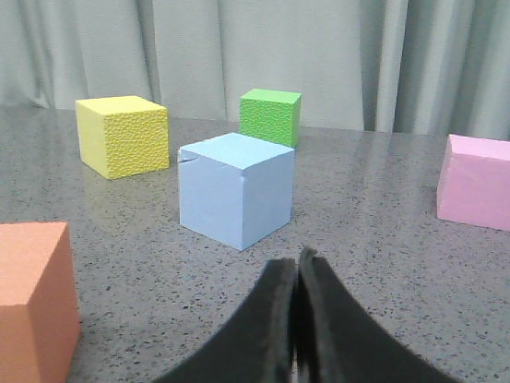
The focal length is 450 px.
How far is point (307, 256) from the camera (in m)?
0.12
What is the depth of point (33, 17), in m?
0.59
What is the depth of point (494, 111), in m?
0.65
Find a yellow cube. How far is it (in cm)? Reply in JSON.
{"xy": [124, 136], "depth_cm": 40.2}
